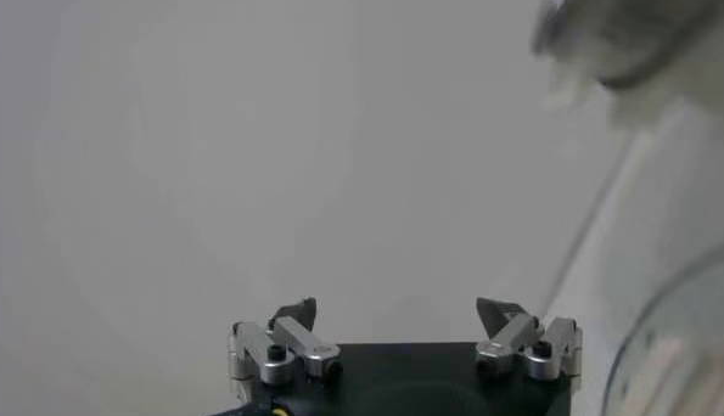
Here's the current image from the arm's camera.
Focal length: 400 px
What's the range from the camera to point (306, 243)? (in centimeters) Somewhere near 67.6 cm.
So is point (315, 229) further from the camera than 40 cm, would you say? Yes
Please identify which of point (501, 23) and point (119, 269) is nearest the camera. Closer: point (501, 23)
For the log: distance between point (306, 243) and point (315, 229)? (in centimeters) Looks like 3.1 cm.
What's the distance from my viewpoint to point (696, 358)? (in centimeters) Maybe 25.5 cm.
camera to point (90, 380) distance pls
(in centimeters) It's roughly 76.8 cm from the lens.
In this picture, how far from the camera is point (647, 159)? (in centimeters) About 51.4 cm.
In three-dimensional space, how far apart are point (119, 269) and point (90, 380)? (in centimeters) approx 23.3 cm
